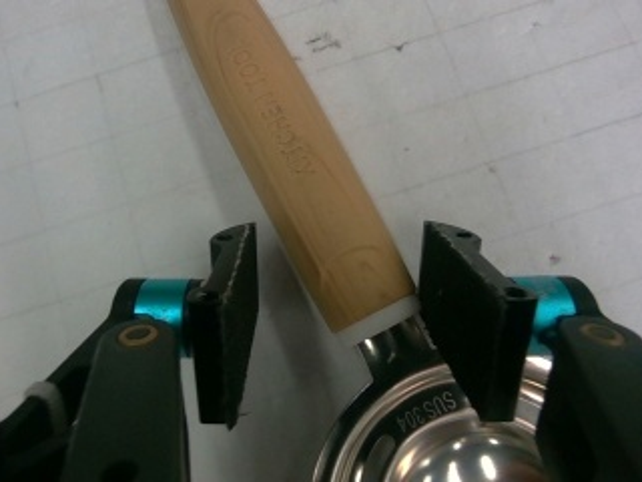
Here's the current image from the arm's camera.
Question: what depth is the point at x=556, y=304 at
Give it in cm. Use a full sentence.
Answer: Relative to the camera, the point at x=556, y=304 sits at a depth of 7cm.

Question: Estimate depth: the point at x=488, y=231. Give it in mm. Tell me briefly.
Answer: The point at x=488, y=231 is at a depth of 113mm.

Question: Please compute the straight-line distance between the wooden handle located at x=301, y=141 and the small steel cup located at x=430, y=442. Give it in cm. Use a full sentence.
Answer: The real-world distance between the wooden handle located at x=301, y=141 and the small steel cup located at x=430, y=442 is approximately 7cm.

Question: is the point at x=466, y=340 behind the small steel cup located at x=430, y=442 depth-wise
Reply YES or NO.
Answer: NO

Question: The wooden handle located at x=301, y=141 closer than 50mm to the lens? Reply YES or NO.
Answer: NO

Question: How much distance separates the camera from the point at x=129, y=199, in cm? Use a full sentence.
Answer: The range from the camera to the point at x=129, y=199 is 11cm.

